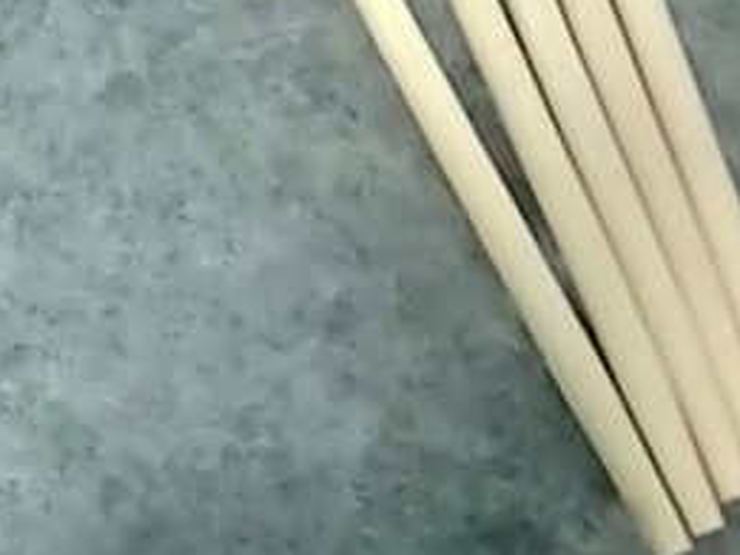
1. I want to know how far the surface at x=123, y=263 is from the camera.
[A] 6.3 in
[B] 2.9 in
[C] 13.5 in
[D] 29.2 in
A
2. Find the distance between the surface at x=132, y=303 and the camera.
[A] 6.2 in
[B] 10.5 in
A
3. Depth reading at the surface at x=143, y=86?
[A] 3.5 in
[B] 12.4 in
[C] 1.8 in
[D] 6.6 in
D
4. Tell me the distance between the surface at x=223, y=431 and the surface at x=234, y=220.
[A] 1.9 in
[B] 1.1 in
B
